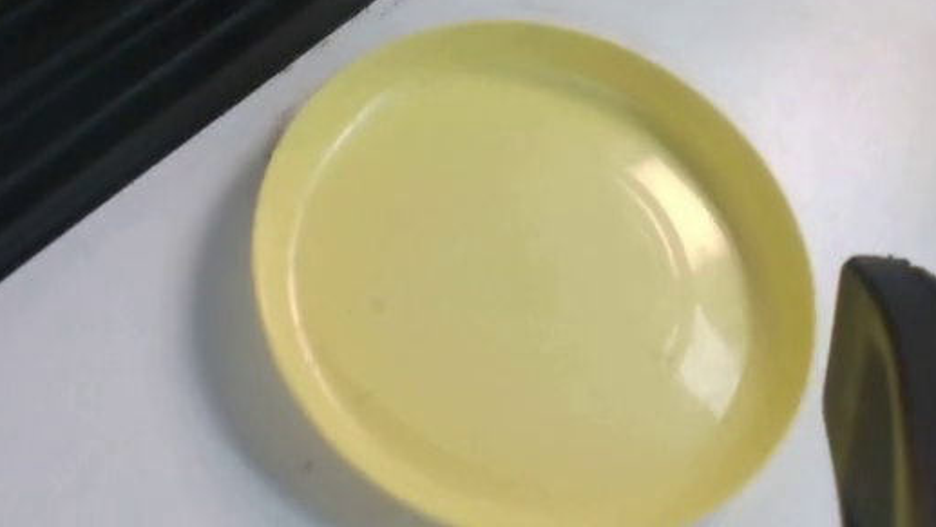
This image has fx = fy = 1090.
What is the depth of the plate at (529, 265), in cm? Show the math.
Actual size ~ 17.8 cm
Opposite edges: (252, 274), (810, 274)
Size in pixels = 810 - 252 = 558 px
Distance from the camera = focal length * actual size / size in pixels = 1090 * 17.8 / 558 = 34.8 cm
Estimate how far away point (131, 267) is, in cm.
34.5
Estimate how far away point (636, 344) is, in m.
0.35
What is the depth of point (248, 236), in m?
0.36
